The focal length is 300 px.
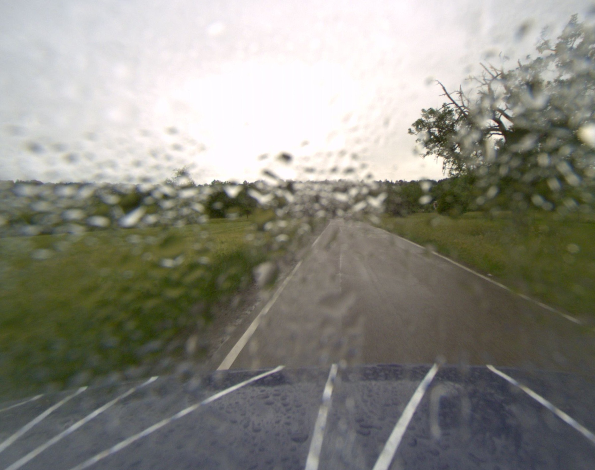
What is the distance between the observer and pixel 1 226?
43.7m

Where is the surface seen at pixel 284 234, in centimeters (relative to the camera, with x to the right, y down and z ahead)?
(-50, -4, 1476)

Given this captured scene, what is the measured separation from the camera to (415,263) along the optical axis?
8.28 meters

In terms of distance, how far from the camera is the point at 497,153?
1309cm

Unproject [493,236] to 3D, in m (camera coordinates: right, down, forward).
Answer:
(8.12, 0.08, 11.51)

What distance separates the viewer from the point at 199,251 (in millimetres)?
9470

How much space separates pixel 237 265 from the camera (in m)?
7.78

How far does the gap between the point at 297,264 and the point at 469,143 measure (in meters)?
11.1

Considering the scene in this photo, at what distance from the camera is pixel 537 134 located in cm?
1174

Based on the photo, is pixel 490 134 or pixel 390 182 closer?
pixel 490 134

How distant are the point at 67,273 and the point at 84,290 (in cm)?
396

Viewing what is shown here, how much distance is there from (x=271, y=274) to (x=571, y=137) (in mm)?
12596

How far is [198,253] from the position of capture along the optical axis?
923 cm

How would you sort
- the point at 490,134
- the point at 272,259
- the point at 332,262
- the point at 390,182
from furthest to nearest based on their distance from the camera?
the point at 390,182 → the point at 490,134 → the point at 272,259 → the point at 332,262

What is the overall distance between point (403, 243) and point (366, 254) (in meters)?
2.96

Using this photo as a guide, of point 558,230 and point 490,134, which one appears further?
point 490,134

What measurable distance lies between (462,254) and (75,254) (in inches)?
522

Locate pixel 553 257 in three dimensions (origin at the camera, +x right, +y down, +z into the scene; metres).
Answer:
(7.10, 0.64, 7.53)

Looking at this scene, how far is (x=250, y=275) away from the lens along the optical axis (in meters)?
7.70

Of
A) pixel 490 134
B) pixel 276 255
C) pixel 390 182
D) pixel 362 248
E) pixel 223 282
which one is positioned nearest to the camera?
pixel 223 282

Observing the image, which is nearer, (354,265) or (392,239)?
(354,265)

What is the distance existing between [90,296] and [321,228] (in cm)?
2408

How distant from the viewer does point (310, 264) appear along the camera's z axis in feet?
31.3
